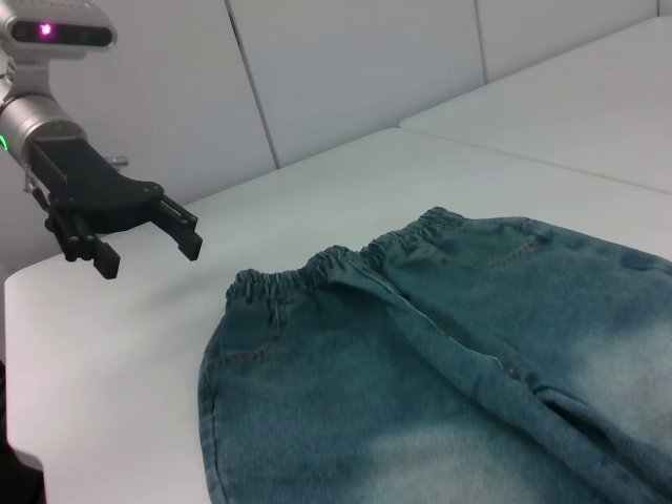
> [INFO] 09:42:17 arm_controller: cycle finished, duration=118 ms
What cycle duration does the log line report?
118 ms
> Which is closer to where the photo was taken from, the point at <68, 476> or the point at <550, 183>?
point at <68, 476>
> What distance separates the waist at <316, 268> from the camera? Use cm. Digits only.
60.6
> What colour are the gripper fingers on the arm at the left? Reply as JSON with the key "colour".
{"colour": "black"}
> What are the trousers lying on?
A white table
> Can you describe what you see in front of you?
A pair of blue denim trousers with an elastic, gathered waistband is spread out on a white surface. On the left is a robot arm with a black two-fingered gripper and a silver camera-like device mounted above it. Pale panels stand behind the surface.
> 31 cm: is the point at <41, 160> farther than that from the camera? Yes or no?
yes
